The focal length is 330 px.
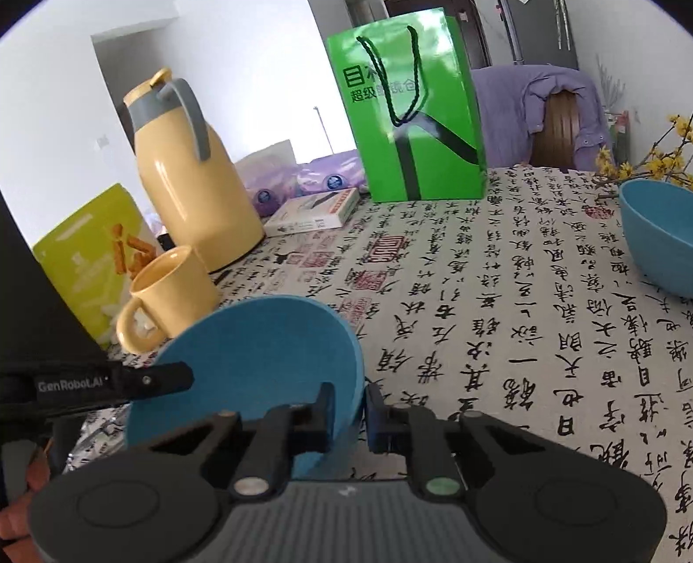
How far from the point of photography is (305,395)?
19.1cm

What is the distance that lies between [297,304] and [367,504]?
145 mm

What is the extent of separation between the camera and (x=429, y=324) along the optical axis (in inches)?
10.40

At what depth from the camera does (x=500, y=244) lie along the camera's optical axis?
1.070 ft

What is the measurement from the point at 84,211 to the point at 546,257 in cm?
63.9

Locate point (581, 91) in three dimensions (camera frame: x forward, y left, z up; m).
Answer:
(0.674, -0.709, 0.610)

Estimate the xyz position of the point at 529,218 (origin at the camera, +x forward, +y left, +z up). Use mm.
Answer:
(356, -227, 84)

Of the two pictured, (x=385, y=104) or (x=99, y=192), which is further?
(x=99, y=192)

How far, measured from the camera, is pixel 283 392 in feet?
0.648

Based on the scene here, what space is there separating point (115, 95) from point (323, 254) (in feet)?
15.953

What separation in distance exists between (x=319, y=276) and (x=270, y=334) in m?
0.182

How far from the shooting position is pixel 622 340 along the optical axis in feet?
0.598

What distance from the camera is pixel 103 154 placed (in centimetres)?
197.3

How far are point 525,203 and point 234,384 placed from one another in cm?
41.0

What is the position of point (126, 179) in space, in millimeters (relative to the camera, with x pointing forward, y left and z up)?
(2211, 1855, 920)

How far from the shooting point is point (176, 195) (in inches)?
16.37

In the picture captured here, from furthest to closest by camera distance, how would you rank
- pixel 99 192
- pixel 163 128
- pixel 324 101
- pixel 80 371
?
pixel 324 101, pixel 99 192, pixel 163 128, pixel 80 371

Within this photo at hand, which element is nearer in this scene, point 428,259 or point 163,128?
point 428,259

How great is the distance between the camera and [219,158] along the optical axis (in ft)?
1.411

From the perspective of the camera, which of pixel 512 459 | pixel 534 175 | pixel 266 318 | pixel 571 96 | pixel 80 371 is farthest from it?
pixel 571 96

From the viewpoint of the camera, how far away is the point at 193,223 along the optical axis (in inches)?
17.30

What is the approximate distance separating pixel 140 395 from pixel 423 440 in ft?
0.480

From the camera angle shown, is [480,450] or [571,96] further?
[571,96]
